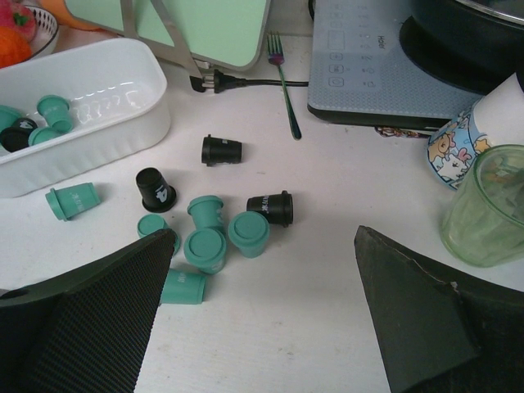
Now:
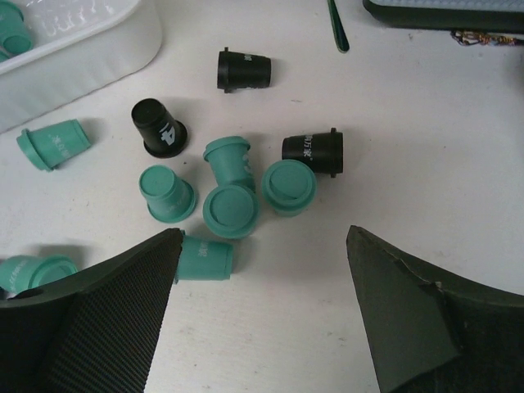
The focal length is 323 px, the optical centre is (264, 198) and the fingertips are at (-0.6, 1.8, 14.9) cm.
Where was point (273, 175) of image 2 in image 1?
[237, 221]
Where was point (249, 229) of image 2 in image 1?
[218, 260]
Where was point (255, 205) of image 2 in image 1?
[223, 243]
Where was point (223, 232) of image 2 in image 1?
[198, 262]
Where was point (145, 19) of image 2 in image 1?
[159, 113]
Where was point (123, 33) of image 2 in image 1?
[141, 122]
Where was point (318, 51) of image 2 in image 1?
[279, 138]
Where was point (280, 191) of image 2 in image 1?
[241, 233]
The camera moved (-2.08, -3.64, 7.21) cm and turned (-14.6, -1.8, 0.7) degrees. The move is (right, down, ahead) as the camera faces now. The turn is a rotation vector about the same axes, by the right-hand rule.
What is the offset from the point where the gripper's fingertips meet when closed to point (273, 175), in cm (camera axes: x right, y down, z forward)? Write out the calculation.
Match in image 1: (237, 221)
Lens distortion: small
Without the rotation = (237, 221) rotated by (14.6, 1.8, -0.7) degrees = (247, 138)
Disparity in y = 138 - 175 = -37 px
Pixels from centre = 138 - 198 = -60 px
Depth = (focal length * move down - pixels from centre * move ahead) / disparity = (323 * (-3.64) - (-60) * 7.21) / (-37) = (-1175.72 - (-432.6)) / (-37) = -743.12 / (-37) = 20.1 cm
Right of the camera = (x - centre x) * depth / focal length = (273 - 264) * 20.1 / 323 = 0.6 cm
Down from the camera = (y - centre y) * depth / focal length = (175 - 198) * 20.1 / 323 = -1.4 cm
From the fingertips = (right, down, depth) - fingertips = (0.6, -1.4, 20.1) - (-0.6, 1.8, 14.9) = (1.2, -3.2, 5.2) cm
Between the fingers? no
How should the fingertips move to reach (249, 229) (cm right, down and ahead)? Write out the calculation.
Match in image 1: (218, 260)
Lens distortion: small
Without the rotation = (218, 260) rotated by (14.6, 1.8, -0.7) degrees = (229, 177)
Disparity in y = 177 - 229 = -52 px
Pixels from centre = 177 - 198 = -21 px
Depth = (focal length * move down - pixels from centre * move ahead) / disparity = (323 * (-3.64) - (-21) * 7.21) / (-52) = (-1175.72 - (-151.41)) / (-52) = -1024.31 / (-52) = 19.7 cm
Right of the camera = (x - centre x) * depth / focal length = (249 - 264) * 19.7 / 323 = -0.9 cm
Down from the camera = (y - centre y) * depth / focal length = (229 - 198) * 19.7 / 323 = 1.9 cm
From the fingertips = (right, down, depth) - fingertips = (-0.9, 1.9, 19.7) - (-0.6, 1.8, 14.9) = (-0.3, 0.1, 4.8) cm
Between the fingers? no
